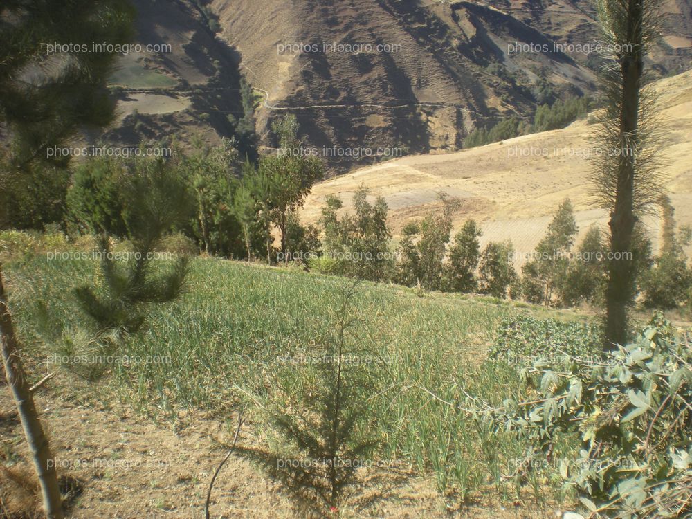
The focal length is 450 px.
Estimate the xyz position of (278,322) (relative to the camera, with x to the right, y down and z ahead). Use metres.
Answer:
(-0.93, 0.87, 6.27)

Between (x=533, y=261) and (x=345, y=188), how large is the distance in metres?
38.1

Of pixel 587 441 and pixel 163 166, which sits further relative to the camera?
pixel 163 166

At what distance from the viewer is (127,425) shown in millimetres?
3979

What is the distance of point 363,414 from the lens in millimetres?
3322

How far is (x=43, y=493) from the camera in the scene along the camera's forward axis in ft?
8.48

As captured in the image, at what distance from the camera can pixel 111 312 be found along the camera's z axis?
292 cm

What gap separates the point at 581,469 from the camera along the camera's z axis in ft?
6.64

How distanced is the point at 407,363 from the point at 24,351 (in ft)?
12.3

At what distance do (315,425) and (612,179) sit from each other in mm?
2611

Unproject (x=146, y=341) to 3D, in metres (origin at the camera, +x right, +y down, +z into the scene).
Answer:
(-2.23, 0.91, 5.06)

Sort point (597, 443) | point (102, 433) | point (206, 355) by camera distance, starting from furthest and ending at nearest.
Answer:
point (206, 355) → point (102, 433) → point (597, 443)

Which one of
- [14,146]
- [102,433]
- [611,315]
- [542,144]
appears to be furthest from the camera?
[542,144]

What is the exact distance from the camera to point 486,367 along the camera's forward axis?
535 cm

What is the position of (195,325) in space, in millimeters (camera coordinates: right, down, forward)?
(-1837, 807, 5539)

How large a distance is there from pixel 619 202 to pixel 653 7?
1225 mm

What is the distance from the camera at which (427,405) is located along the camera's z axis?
12.8 feet

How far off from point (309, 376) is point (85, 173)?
454 inches

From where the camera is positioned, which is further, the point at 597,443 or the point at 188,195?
the point at 188,195

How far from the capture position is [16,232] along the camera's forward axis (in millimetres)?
10305

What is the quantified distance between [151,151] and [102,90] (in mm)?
468

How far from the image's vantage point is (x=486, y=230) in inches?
1624

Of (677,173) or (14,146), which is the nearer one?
(14,146)
